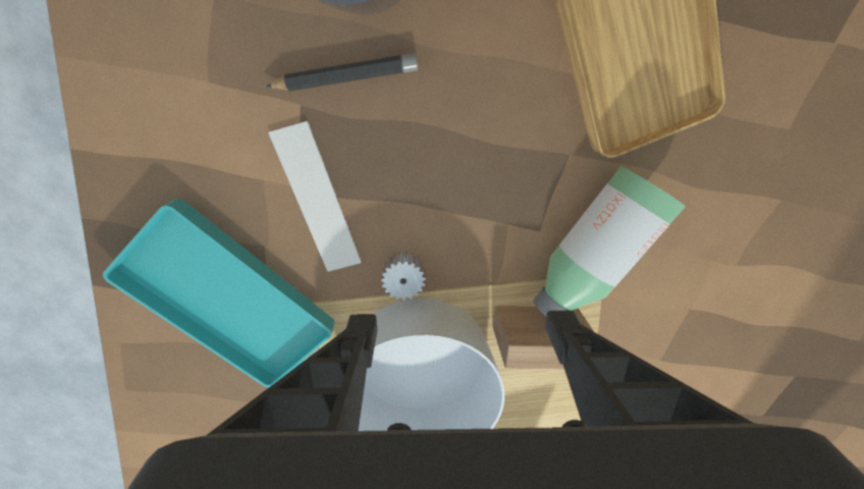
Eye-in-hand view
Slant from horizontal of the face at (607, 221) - 53 deg
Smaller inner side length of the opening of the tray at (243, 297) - 3 in
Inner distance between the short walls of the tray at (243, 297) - 6 in
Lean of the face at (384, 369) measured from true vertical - 90 deg
